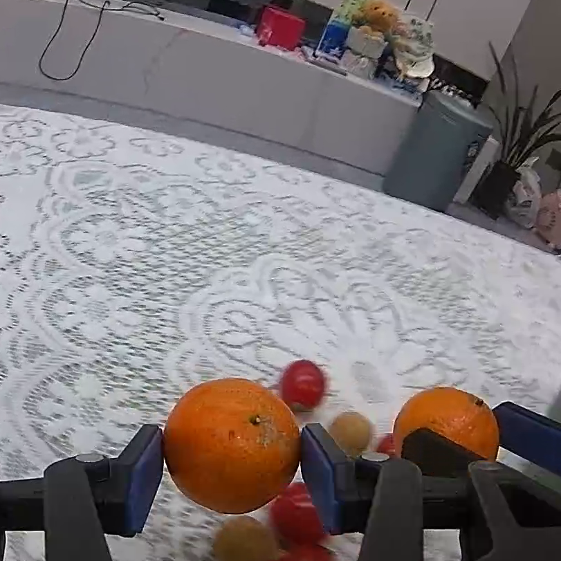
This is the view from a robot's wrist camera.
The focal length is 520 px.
Input: Does the small red round fruit @ [301, 381] measure under 1 centimeter across? (Y/N)
Output: N
Input: To be at the small red round fruit @ [301, 381], must the orange @ [232, 437] go farther from the camera or closer to it?
Output: Farther
